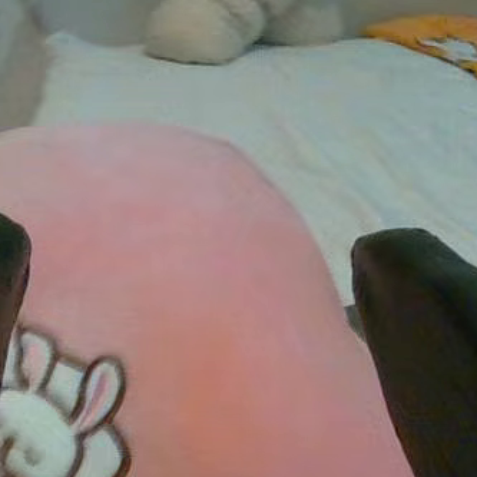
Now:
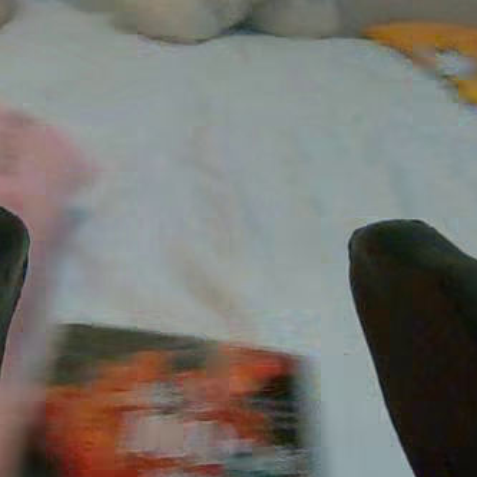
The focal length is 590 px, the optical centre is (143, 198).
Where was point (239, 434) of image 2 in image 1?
out of view
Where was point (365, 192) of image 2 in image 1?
[453, 174]
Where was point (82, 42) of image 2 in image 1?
[130, 76]
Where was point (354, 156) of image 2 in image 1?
[424, 144]
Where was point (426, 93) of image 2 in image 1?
[450, 80]
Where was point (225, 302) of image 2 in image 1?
hidden
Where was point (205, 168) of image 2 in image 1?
[310, 173]
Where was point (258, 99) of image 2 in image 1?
[314, 106]
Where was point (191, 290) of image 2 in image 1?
hidden
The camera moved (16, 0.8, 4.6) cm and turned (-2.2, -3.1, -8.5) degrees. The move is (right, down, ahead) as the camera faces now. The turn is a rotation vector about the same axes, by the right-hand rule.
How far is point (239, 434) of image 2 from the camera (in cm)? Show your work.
Match in image 1: out of view, so can't triangulate
Depth by eye ~ 30.1 cm
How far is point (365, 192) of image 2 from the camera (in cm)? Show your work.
Match in image 1: (453, 174)
Lens distortion: small
With the camera's turn undone = (453, 174) rotated by (2.2, 3.1, 8.5) degrees = (497, 200)
Parallax in x = 497 - 365 = 132 px
Pixels from centre = 497 - 143 = 354 px
Depth = (focal length * move right - pixels from centre * move ahead) / parallax = (590 * 16 - 354 * 4.6) / 132 = (9440 - 1628.4) / 132 = 7811.6 / 132 = 59.2 cm
